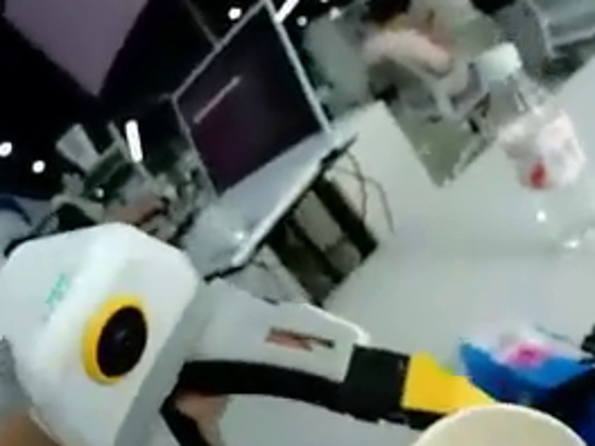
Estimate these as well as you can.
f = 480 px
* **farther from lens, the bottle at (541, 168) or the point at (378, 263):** the point at (378, 263)
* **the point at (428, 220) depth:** 60.8 cm
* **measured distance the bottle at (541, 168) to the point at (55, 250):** 32.3 cm
